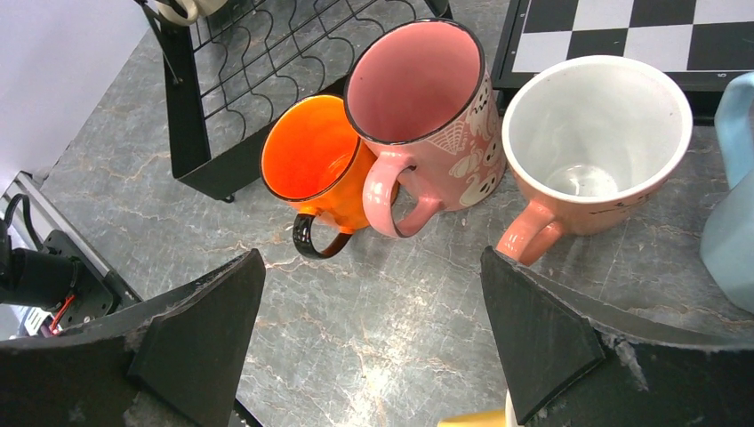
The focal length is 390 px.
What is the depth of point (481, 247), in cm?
29.2
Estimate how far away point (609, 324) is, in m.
0.077
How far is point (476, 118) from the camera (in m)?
0.214
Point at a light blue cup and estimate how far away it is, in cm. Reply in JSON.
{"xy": [726, 251], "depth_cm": 18.2}
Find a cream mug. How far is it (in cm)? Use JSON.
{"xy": [597, 122], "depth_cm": 23.3}
